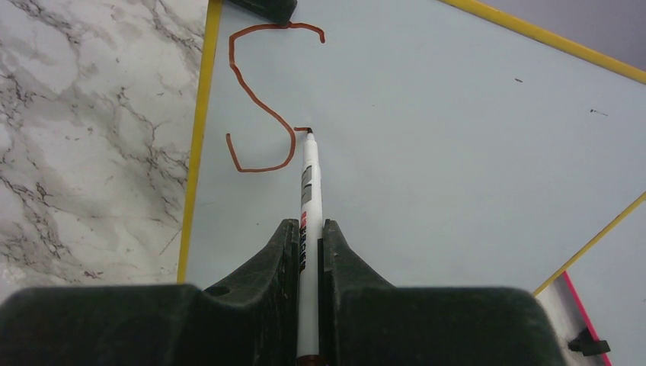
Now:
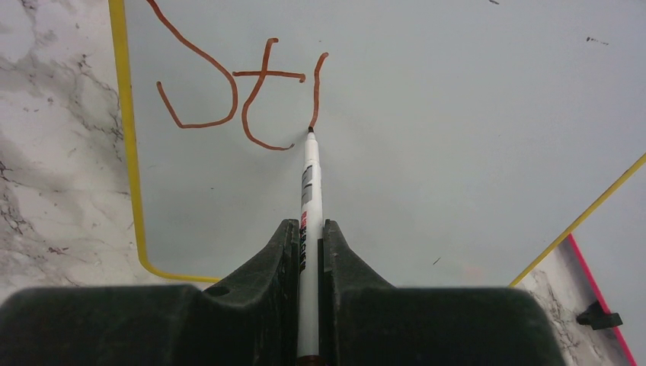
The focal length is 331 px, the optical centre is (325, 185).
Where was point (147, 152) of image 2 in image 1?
[205, 191]
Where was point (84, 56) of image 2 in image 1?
[122, 88]
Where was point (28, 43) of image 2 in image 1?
[72, 75]
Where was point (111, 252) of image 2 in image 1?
[143, 276]
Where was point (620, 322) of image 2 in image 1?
[608, 349]
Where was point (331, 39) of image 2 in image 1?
[382, 104]
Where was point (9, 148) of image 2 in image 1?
[51, 174]
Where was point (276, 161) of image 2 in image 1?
hidden
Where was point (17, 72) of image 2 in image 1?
[61, 102]
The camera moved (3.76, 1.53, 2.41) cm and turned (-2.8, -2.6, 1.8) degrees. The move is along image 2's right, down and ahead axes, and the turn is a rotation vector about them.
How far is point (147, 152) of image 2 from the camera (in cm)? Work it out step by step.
In image 1: (205, 191)
Lens distortion: small
With the camera's turn undone = (205, 191) rotated by (2.8, 2.6, -1.8) degrees = (222, 178)
Disparity in x = 222 - 147 = 75 px
Pixels from centre = 222 - 325 = -103 px
Depth = (focal length × move right - pixels from centre × move ahead) / disparity = (331 × 3.76 - (-103) × 2.41) / 75 = (1244.56 - (-248.23)) / 75 = 1492.79 / 75 = 19.9 cm
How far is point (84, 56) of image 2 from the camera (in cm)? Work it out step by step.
In image 1: (122, 88)
Lens distortion: small
With the camera's turn undone = (122, 88) rotated by (2.8, 2.6, -1.8) degrees = (136, 79)
Disparity in x = 136 - 84 = 52 px
Pixels from centre = 136 - 325 = -189 px
Depth = (focal length × move right - pixels from centre × move ahead) / disparity = (331 × 3.76 - (-189) × 2.41) / 52 = (1244.56 - (-455.49)) / 52 = 1700.05 / 52 = 32.7 cm
